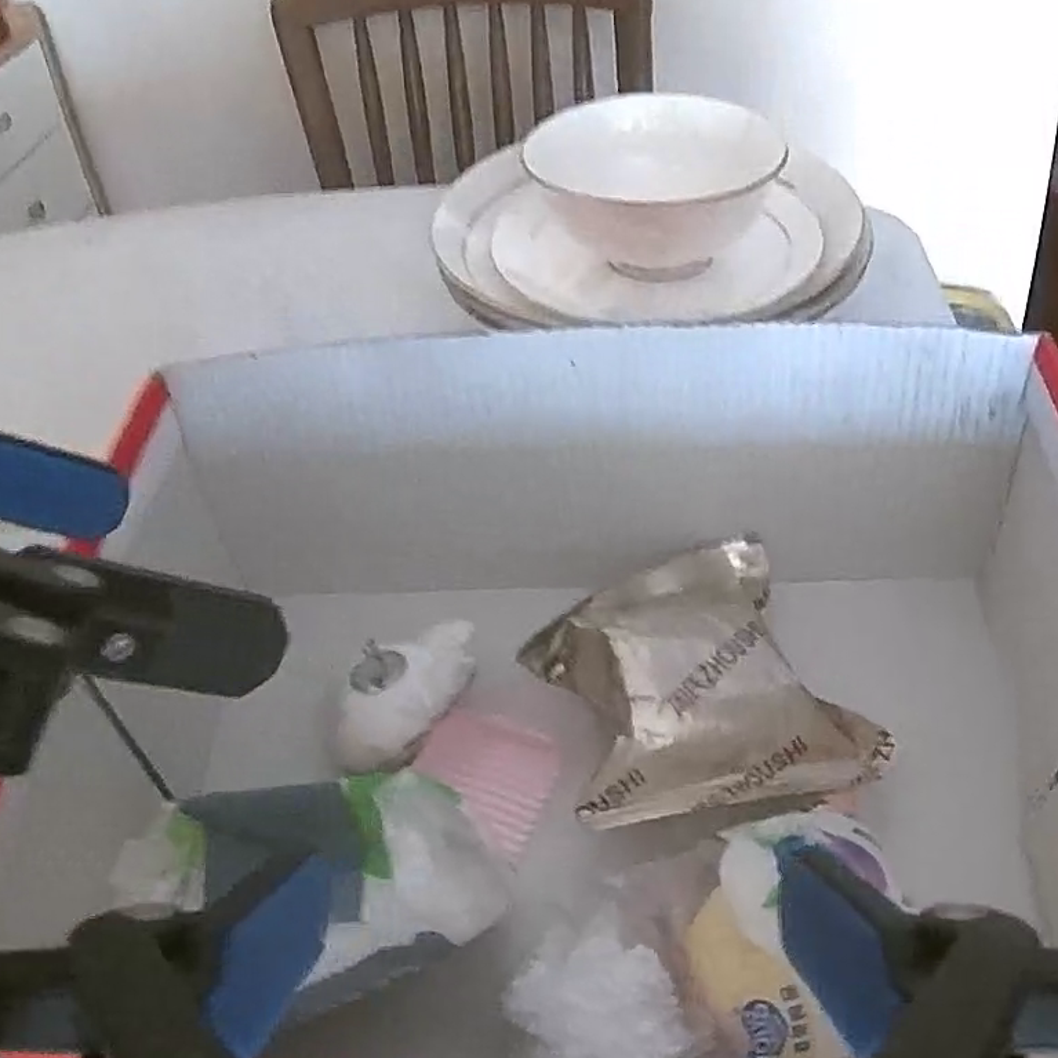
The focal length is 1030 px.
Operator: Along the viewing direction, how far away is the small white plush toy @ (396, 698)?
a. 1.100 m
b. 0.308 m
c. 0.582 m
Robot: b
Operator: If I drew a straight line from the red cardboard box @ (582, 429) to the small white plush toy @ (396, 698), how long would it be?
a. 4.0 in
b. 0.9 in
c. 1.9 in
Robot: a
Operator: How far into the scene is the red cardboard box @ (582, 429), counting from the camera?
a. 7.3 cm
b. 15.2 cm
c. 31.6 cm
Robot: c
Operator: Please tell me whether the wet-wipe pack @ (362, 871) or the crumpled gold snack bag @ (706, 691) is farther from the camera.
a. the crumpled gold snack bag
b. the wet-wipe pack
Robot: a
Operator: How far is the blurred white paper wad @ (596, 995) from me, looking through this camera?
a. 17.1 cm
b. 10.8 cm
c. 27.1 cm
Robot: c
